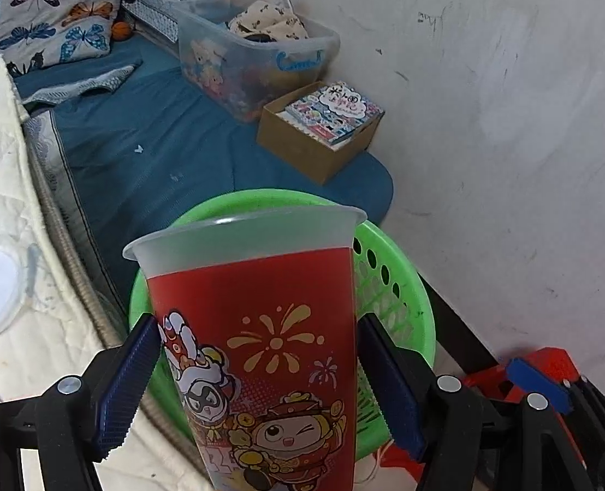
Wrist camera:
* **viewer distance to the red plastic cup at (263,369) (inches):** 3
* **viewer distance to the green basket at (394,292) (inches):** 14
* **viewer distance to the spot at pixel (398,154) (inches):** 34
